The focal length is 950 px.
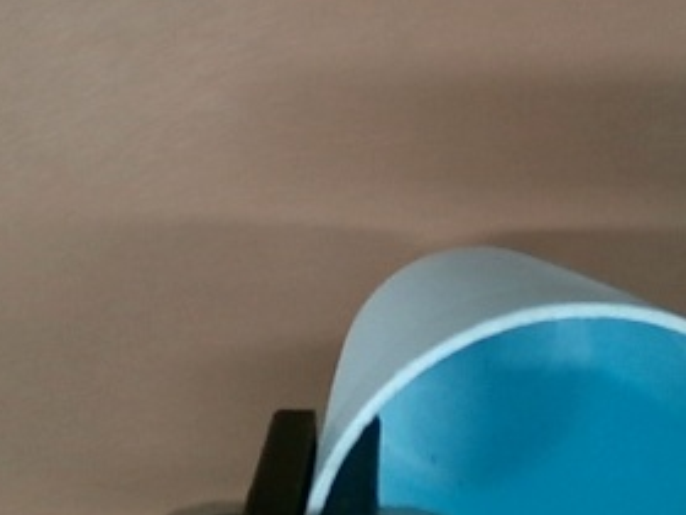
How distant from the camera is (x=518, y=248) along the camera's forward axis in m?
0.238

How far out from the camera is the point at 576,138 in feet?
0.762

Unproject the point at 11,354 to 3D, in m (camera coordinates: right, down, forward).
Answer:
(-0.084, 0.024, 0.248)

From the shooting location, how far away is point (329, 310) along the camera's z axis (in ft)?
0.793

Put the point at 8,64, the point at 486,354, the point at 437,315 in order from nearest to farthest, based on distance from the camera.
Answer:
the point at 437,315, the point at 486,354, the point at 8,64

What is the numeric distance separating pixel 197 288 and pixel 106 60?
0.061m

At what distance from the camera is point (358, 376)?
154 mm

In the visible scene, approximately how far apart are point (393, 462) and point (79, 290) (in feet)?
0.300

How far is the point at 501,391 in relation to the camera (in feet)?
0.703

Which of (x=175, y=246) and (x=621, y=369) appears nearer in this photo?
(x=621, y=369)

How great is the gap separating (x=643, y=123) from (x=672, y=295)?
4.4 centimetres

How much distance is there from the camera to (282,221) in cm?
23.9

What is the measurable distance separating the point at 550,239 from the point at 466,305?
95 millimetres

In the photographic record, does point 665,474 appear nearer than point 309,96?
Yes

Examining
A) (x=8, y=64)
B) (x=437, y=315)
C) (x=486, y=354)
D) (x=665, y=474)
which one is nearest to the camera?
(x=437, y=315)

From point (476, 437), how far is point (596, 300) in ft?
0.259

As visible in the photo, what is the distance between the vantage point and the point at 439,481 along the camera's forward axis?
21.3cm

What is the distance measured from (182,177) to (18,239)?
0.146 ft

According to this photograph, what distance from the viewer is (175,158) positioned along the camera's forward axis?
0.238 meters

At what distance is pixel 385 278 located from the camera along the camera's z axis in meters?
0.240

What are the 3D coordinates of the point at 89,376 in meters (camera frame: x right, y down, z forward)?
(-0.064, 0.029, 0.248)

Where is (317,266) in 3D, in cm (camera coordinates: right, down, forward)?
(-0.6, 0.2, 24.1)

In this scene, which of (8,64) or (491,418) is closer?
(491,418)
